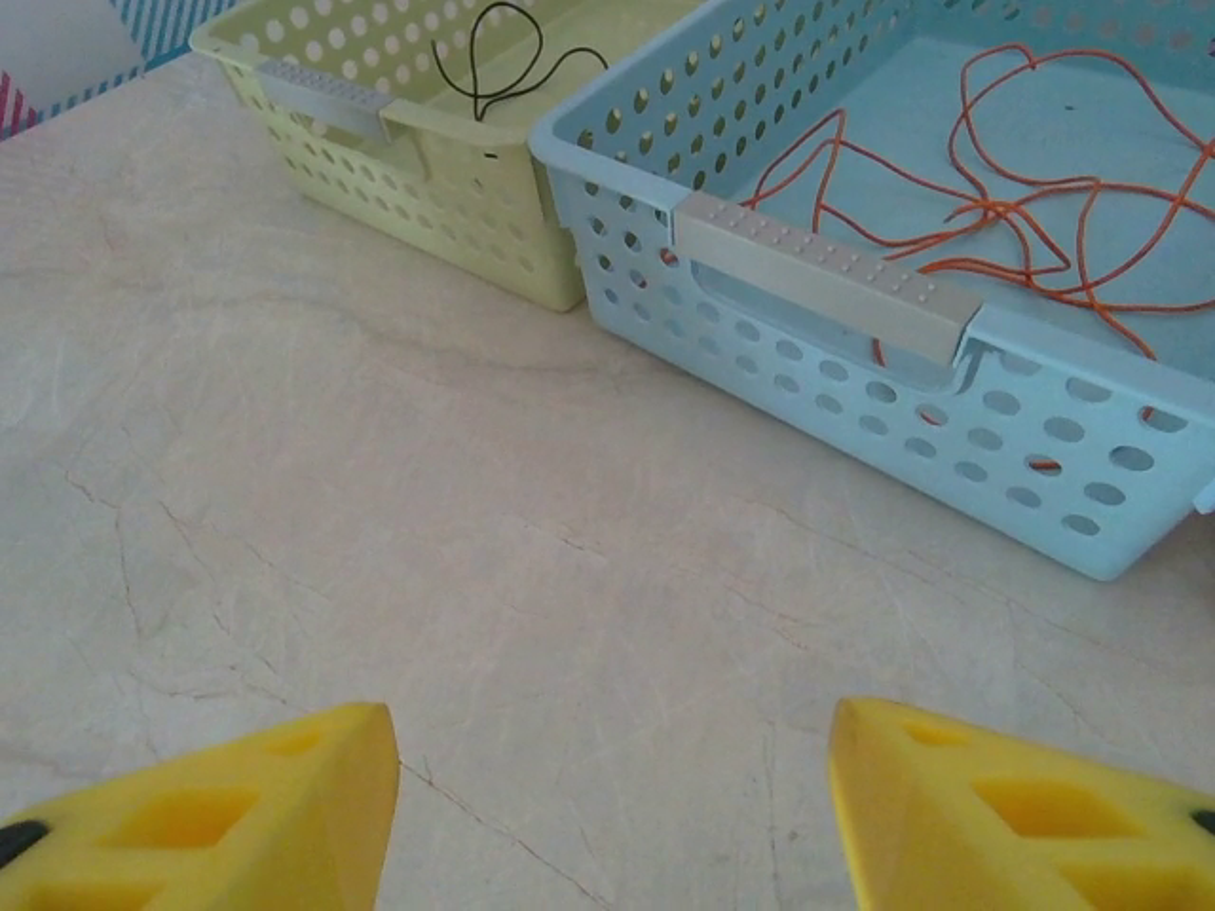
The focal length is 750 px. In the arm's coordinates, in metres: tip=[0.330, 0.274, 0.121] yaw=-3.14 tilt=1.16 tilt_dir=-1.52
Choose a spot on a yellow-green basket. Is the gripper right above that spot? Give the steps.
Yellow-green basket: at (369, 128)
Where the gripper would land: (657, 897)
Error right in the image ≈ -0.087 m
Error up in the image ≈ 0.228 m
Image right, in the arm's axes = (cos(yaw), sin(yaw)) = (cos(-3.14), sin(-3.14)) = (-1.000, -0.002)
Image up, in the arm's axes = (-sin(yaw), cos(yaw)) = (0.002, -1.000)
Move = error right · image right + error up · image up = -0.087 · (-1.000, -0.002) + 0.228 · (0.002, -1.000) = (0.087, -0.228) m
New position = tip + move = (0.330, 0.274) + (0.087, -0.228) = (0.417, 0.046) m
Length of the move = √(0.087² + (-0.228)²) = 0.244 m
Lined up (within 0.02 m)? 0.244 ≥ 0.02, so no
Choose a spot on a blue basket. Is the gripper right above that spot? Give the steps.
Blue basket: at (1007, 407)
Where the gripper would land: (657, 897)
Error right in the image ≈ 0.092 m
Error up in the image ≈ 0.092 m
Image right, in the arm's axes = (cos(yaw), sin(yaw)) = (cos(-3.14), sin(-3.14)) = (-1.000, -0.002)
Image up, in the arm's axes = (-sin(yaw), cos(yaw)) = (0.002, -1.000)
Move = error right · image right + error up · image up = 0.092 · (-1.000, -0.002) + 0.092 · (0.002, -1.000) = (-0.092, -0.092) m
New position = tip + move = (0.330, 0.274) + (-0.092, -0.092) = (0.238, 0.182) m
Length of the move = √((-0.092)² + (-0.092)²) = 0.130 m
Lined up (within 0.02 m)? 0.130 ≥ 0.02, so no
